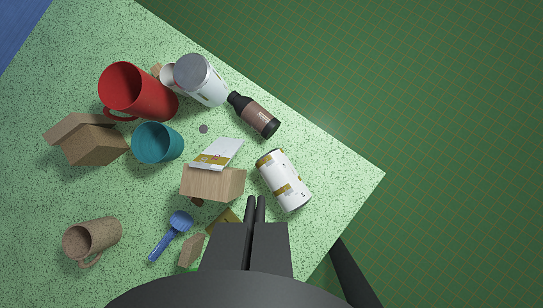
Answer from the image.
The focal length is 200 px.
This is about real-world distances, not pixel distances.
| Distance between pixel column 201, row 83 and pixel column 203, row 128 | 5.2 inches |
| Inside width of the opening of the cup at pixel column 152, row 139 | 3.4 inches |
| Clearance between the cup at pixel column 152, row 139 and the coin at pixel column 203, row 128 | 1.7 inches |
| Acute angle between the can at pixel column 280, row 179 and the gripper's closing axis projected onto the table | 58° |
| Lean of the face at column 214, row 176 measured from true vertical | 90° |
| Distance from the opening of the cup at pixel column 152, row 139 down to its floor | 2.4 inches |
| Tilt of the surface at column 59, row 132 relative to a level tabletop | 13° |
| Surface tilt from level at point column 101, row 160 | 90° |
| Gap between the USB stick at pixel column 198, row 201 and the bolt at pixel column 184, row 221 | 1.1 inches |
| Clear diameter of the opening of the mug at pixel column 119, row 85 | 3.5 inches |
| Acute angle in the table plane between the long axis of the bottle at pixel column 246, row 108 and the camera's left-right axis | 40° |
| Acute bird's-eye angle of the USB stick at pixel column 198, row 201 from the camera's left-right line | 33° |
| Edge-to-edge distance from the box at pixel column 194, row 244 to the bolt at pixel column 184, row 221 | 0.6 inches |
